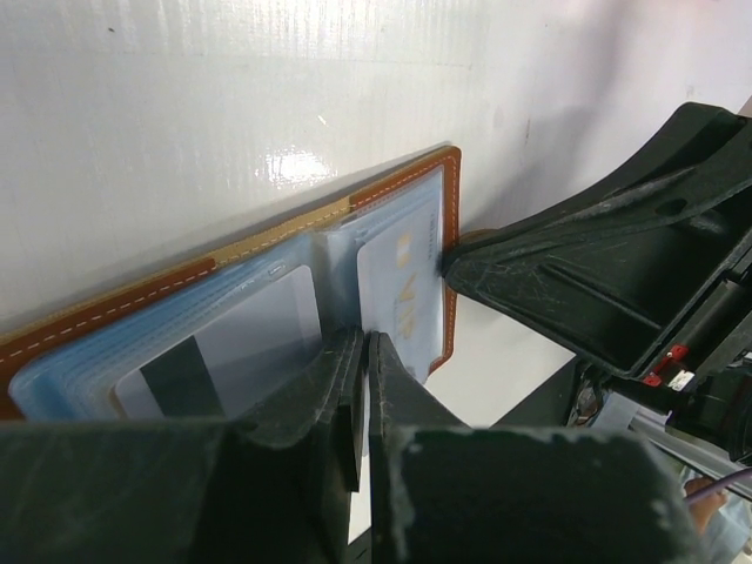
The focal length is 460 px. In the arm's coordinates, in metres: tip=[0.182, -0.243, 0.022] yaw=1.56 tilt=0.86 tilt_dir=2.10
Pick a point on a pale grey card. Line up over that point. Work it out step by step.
Pale grey card: at (401, 282)
Where the gripper would land: (335, 318)
Gap right in the picture ≈ 0.023 m
Gap up in the picture ≈ 0.009 m
Picture right, in the arm's axes = (cos(yaw), sin(yaw)) = (cos(1.56), sin(1.56)) = (0.011, 1.000)
Picture up, in the arm's axes = (-sin(yaw), cos(yaw)) = (-1.000, 0.011)
Move = gap right · picture right + gap up · picture up = 0.023 · (0.011, 1.000) + 0.009 · (-1.000, 0.011) = (-0.009, 0.023) m
New position = tip + move = (0.182, -0.243) + (-0.009, 0.023) = (0.173, -0.220) m
Distance to move = √((-0.009)² + 0.023²) = 0.025 m
Lined up to begin with (within 0.02 m)? 0.025 ≥ 0.02, so no
